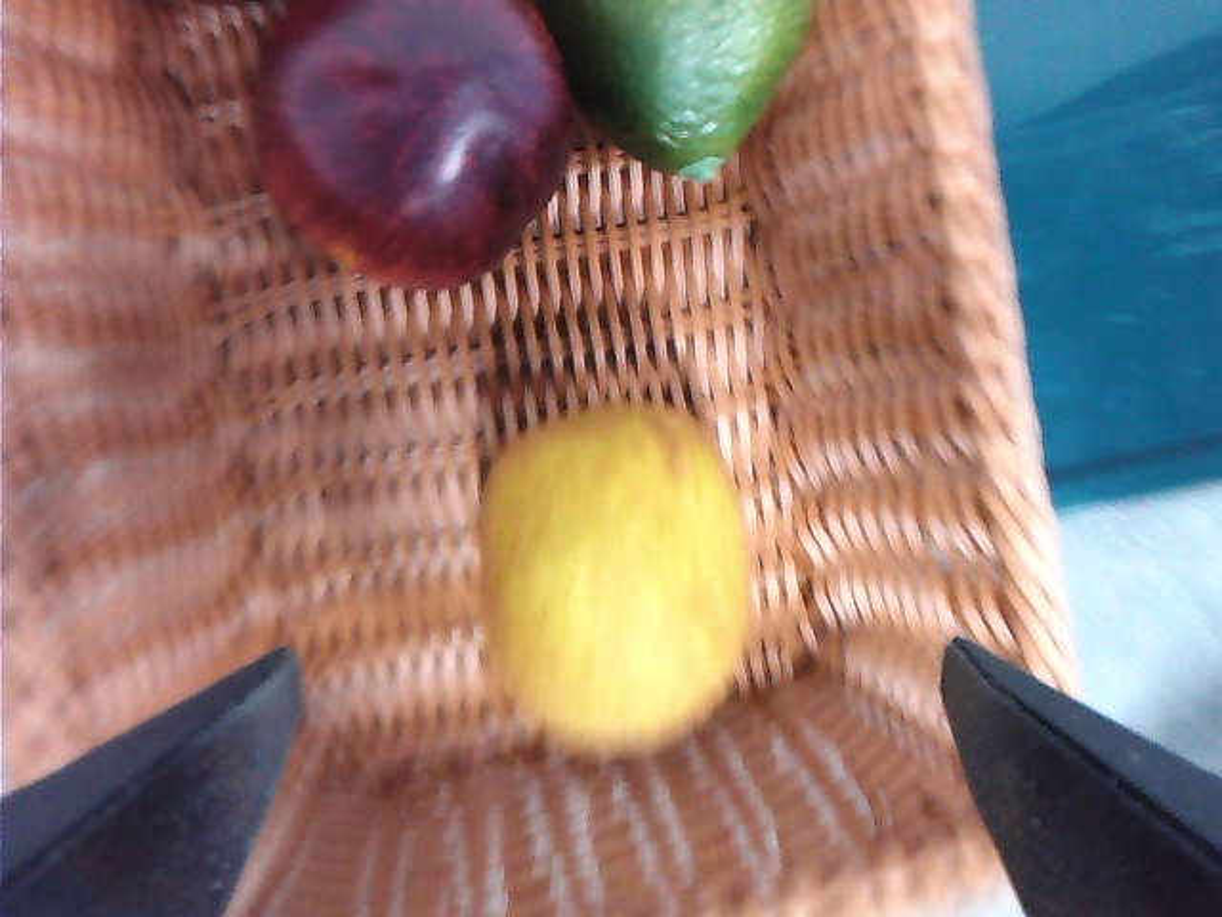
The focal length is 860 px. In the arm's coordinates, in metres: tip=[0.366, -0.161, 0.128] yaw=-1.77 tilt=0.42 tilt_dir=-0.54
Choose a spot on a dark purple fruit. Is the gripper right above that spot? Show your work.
Dark purple fruit: at (413, 115)
Where the gripper would land: (598, 622)
Offset right in the image: about -0.034 m
Offset up in the image: about 0.091 m
Image right, in the arm's axes = (cos(yaw), sin(yaw)) = (cos(-1.77), sin(-1.77)) = (-0.198, -0.980)
Image up, in the arm's axes = (-sin(yaw), cos(yaw)) = (0.980, -0.198)
Move = offset right * image right + offset up * image up = -0.034 * (-0.198, -0.980) + 0.091 * (0.980, -0.198) = (0.096, 0.015) m
Goal = tip + move = (0.366, -0.161) + (0.096, 0.015) = (0.462, -0.146) m
Length of the move = sqrt(0.096^2 + 0.015^2) = 0.097 m
Lined up (within 0.02 m)? 0.097 >= 0.02, so no
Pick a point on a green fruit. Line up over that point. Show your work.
Green fruit: at (676, 77)
Where the gripper would land: (598, 622)
Offset right in the image: about 0.016 m
Offset up in the image: about 0.106 m
Image right, in the arm's axes = (cos(yaw), sin(yaw)) = (cos(-1.77), sin(-1.77)) = (-0.198, -0.980)
Image up, in the arm's axes = (-sin(yaw), cos(yaw)) = (0.980, -0.198)
Move = offset right * image right + offset up * image up = 0.016 * (-0.198, -0.980) + 0.106 * (0.980, -0.198) = (0.101, -0.037) m
Goal = tip + move = (0.366, -0.161) + (0.101, -0.037) = (0.467, -0.198) m
Length of the move = sqrt(0.101^2 + (-0.037)^2) = 0.108 m
Already lined up (within 0.02 m)? 0.108 >= 0.02, so no
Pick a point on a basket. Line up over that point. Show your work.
Basket: at (252, 430)
Where the gripper would land: (598, 622)
Offset right in the image: about -0.076 m
Offset up in the image: about 0.041 m
Image right, in the arm's axes = (cos(yaw), sin(yaw)) = (cos(-1.77), sin(-1.77)) = (-0.198, -0.980)
Image up, in the arm's axes = (-sin(yaw), cos(yaw)) = (0.980, -0.198)
Move = offset right * image right + offset up * image up = -0.076 * (-0.198, -0.980) + 0.041 * (0.980, -0.198) = (0.055, 0.066) m
Goal = tip + move = (0.366, -0.161) + (0.055, 0.066) = (0.421, -0.095) m
Length of the move = sqrt(0.055^2 + 0.066^2) = 0.086 m
Already lined up (within 0.02 m)? 0.086 >= 0.02, so no
